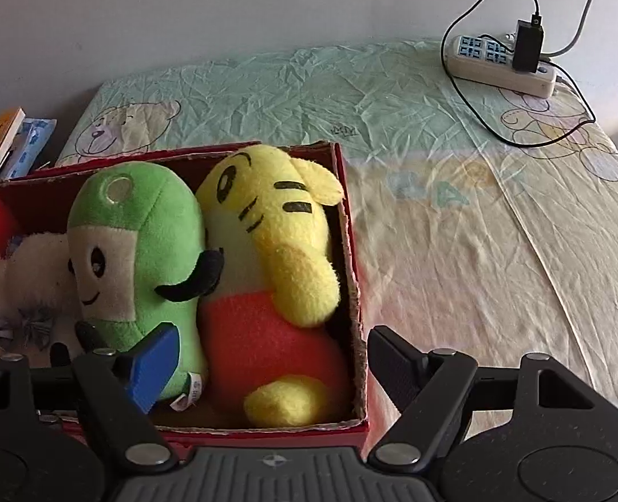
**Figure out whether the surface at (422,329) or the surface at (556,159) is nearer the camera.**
the surface at (422,329)

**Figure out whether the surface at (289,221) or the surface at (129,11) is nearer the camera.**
the surface at (289,221)

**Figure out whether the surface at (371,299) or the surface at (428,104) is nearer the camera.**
the surface at (371,299)

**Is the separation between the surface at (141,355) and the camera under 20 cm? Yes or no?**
yes

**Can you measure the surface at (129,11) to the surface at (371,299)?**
56.3 cm

